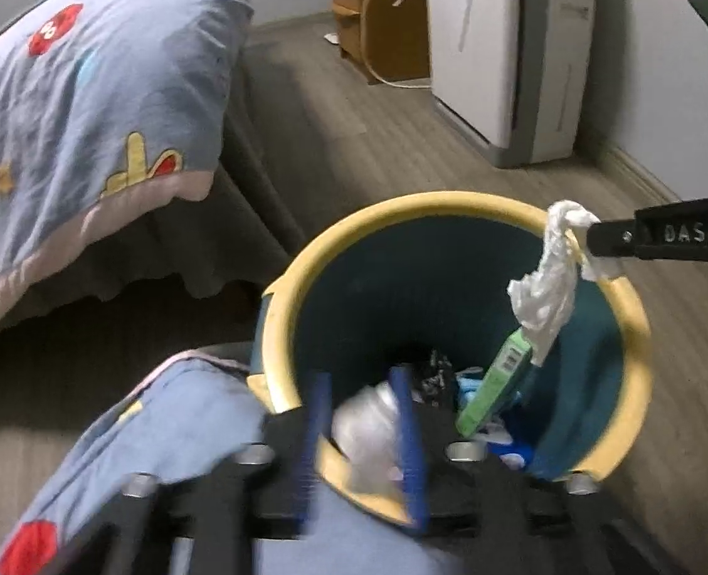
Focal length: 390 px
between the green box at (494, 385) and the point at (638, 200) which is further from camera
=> The point at (638, 200) is further away.
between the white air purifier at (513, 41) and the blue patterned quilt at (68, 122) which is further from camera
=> The white air purifier is further away.
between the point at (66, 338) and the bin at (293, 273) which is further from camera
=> The point at (66, 338) is further away.
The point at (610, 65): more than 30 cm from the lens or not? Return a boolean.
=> True
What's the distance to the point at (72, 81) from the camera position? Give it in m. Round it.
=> 0.24 m from the camera.
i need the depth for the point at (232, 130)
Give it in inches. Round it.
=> Maybe 15 in.
